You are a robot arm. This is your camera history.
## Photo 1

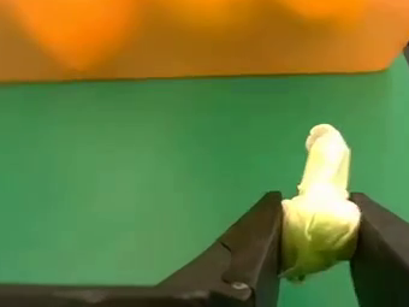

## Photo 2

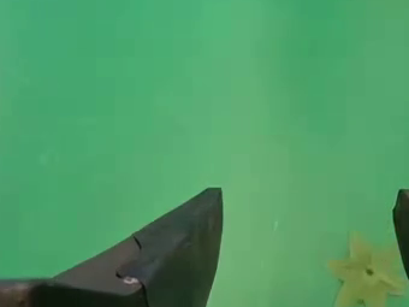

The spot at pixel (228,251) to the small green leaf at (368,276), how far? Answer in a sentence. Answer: The vector from the spot at pixel (228,251) to the small green leaf at (368,276) has a length of 7.7cm.
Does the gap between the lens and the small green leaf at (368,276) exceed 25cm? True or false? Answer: False
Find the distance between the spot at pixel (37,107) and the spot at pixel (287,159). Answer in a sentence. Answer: Measured point to point, the spot at pixel (37,107) and the spot at pixel (287,159) are 18.4cm apart.
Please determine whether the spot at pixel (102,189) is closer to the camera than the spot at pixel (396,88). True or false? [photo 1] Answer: True
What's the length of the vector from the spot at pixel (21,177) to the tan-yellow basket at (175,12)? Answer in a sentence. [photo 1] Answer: Measured point to point, the spot at pixel (21,177) and the tan-yellow basket at (175,12) are 9.4cm apart.
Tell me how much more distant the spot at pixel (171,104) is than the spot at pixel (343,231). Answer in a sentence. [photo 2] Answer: The front-to-back separation from the spot at pixel (343,231) back to the spot at pixel (171,104) is 6.9cm.
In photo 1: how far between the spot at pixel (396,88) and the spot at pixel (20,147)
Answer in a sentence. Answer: The distance from the spot at pixel (396,88) to the spot at pixel (20,147) is 18.8cm.
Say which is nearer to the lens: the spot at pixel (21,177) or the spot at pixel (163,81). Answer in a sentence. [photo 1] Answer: When the spot at pixel (21,177) and the spot at pixel (163,81) are compared by distance to the camera, the closer is the spot at pixel (21,177).
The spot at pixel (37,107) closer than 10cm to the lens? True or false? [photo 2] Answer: False
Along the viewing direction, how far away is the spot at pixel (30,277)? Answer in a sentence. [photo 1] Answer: The spot at pixel (30,277) lies at roughly 15.1cm from the camera.
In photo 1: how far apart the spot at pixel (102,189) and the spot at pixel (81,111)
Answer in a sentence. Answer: A straight line from the spot at pixel (102,189) to the spot at pixel (81,111) would be 4.5cm long.
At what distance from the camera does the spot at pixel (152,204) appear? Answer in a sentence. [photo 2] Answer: Relative to the camera, the spot at pixel (152,204) sits at a depth of 24.3cm.
